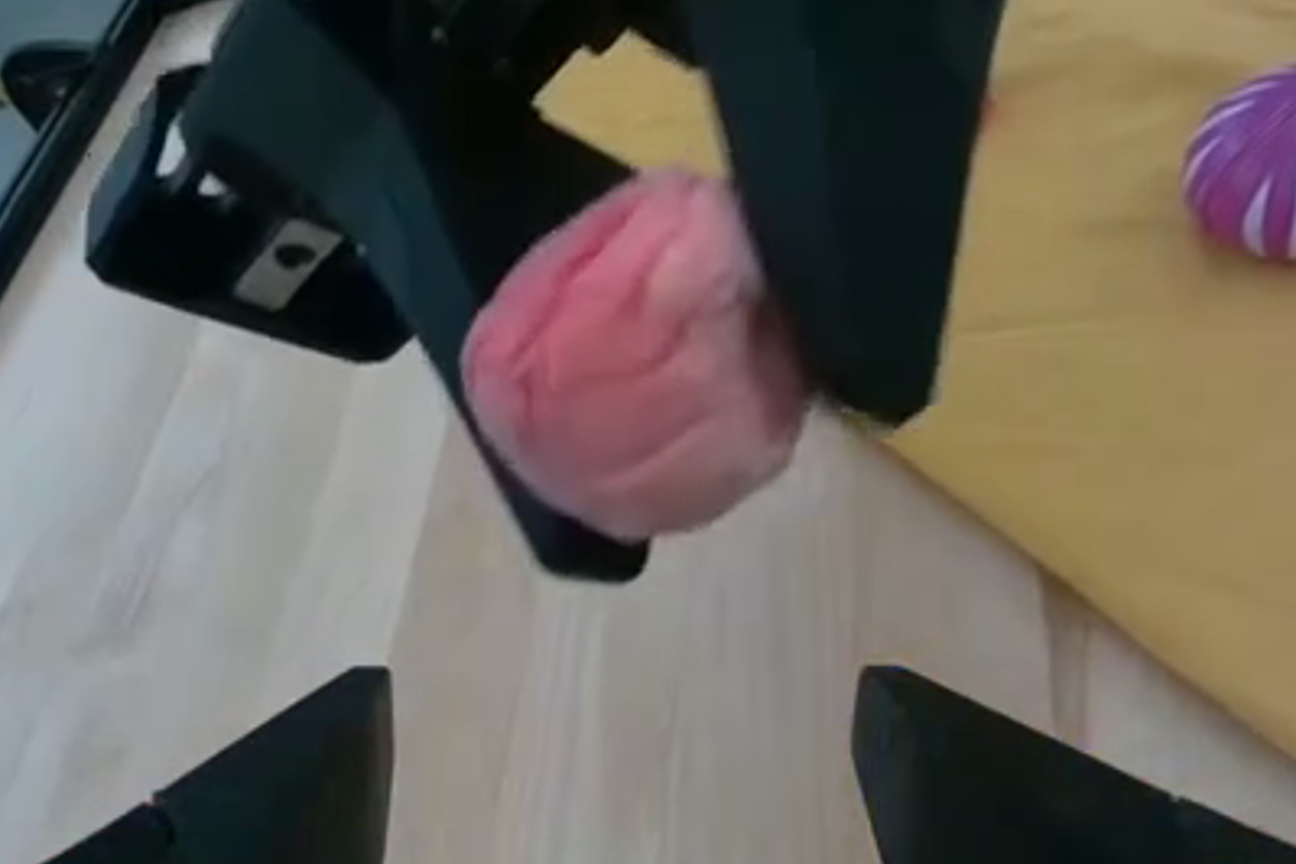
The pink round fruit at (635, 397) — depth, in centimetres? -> 7.8
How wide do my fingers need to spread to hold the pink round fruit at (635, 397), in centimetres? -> 2.5
